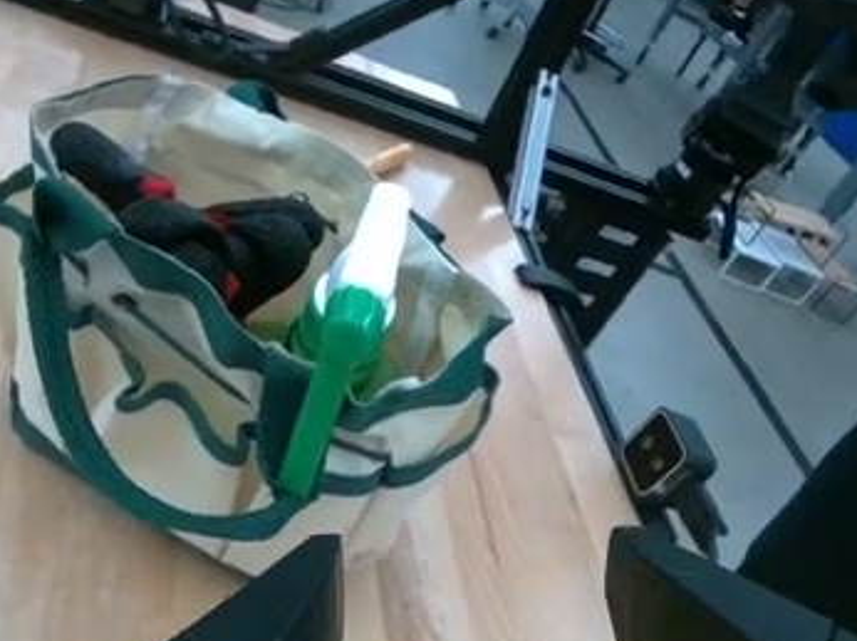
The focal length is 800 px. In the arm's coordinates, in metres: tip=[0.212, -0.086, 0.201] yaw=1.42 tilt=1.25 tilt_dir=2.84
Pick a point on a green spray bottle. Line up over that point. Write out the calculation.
Green spray bottle: at (343, 325)
Spot straight below the gripper: below the image
Error right in the image ≈ -0.011 m
Error up in the image ≈ 0.098 m
Image right, in the arm's axes = (cos(yaw), sin(yaw)) = (cos(1.42), sin(1.42)) = (0.150, 0.989)
Image up, in the arm's axes = (-sin(yaw), cos(yaw)) = (-0.989, 0.150)
Move = error right × image right + error up × image up = -0.011 × (0.150, 0.989) + 0.098 × (-0.989, 0.150) = (-0.099, 0.004) m
Goal = tip + move = (0.212, -0.086) + (-0.099, 0.004) = (0.113, -0.082) m
Distance to move = √((-0.099)² + 0.004²) = 0.099 m
Lined up already (within 0.02 m)? 0.099 ≥ 0.02, so no
